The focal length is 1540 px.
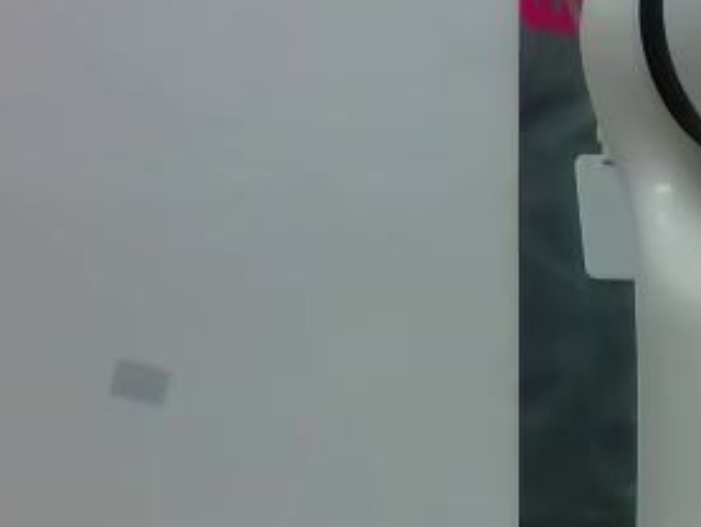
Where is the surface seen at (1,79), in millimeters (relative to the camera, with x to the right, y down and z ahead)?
(-187, -98, 830)

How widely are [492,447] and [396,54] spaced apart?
0.687ft

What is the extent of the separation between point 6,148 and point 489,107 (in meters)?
0.257

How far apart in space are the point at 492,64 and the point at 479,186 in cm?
6.2

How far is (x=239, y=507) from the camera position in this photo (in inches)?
31.75

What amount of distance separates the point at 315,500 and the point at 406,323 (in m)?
0.105

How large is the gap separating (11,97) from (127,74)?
65mm

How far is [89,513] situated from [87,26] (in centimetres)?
25.9

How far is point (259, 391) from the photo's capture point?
2.651 ft

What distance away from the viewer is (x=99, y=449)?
2.676ft

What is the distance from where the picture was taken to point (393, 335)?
2.632 feet

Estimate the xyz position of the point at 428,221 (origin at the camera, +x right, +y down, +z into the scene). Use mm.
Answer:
(41, -22, 803)

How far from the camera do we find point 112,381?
2.678 ft

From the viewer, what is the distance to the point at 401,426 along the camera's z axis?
800 mm

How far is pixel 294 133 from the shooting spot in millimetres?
812

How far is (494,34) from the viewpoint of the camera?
80.4 cm

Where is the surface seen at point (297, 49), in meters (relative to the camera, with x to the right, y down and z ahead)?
(-0.028, -0.111, 0.814)

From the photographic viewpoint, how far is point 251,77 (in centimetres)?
81.5
